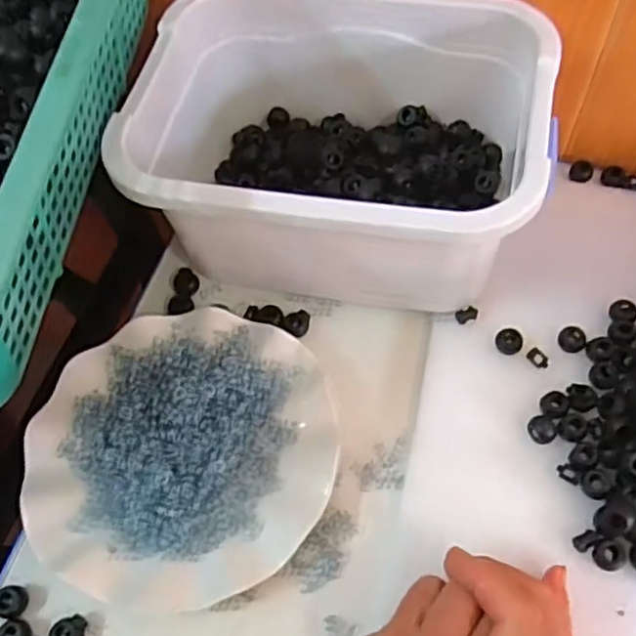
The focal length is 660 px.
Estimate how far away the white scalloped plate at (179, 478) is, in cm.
40.2
